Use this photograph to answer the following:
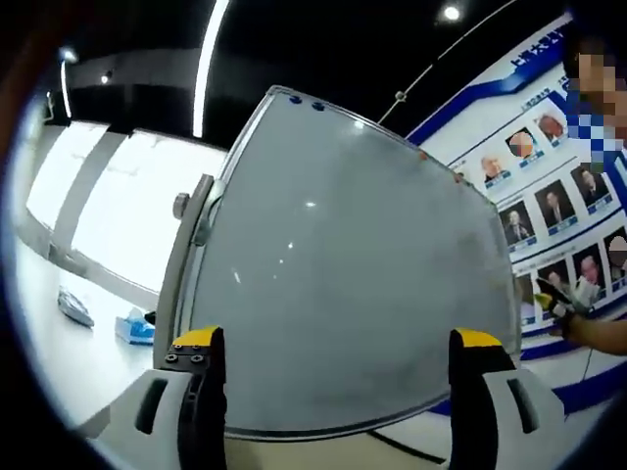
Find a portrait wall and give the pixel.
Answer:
[557, 210]

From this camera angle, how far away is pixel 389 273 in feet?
0.97

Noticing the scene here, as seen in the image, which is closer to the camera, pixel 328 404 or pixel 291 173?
pixel 328 404

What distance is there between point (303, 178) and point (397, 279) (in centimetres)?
20.7

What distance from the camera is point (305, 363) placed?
0.661 ft

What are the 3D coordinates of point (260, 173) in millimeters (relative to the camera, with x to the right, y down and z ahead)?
(-97, -87, 269)

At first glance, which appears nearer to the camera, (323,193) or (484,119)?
(323,193)

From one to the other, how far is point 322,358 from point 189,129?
8.988 feet

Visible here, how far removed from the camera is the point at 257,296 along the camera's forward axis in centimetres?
21.1

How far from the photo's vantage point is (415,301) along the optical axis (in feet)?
0.98

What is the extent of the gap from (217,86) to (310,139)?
194.4cm

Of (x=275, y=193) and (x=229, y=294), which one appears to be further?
(x=275, y=193)

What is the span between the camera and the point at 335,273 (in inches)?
10.28

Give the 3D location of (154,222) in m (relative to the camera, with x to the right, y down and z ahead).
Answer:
(-1.665, -0.124, 1.436)

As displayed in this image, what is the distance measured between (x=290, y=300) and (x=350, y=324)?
0.08m

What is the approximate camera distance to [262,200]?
0.840ft

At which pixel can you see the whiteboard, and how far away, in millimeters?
(344, 294), 255 millimeters

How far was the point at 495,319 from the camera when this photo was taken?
39.4 centimetres

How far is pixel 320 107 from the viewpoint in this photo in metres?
0.39
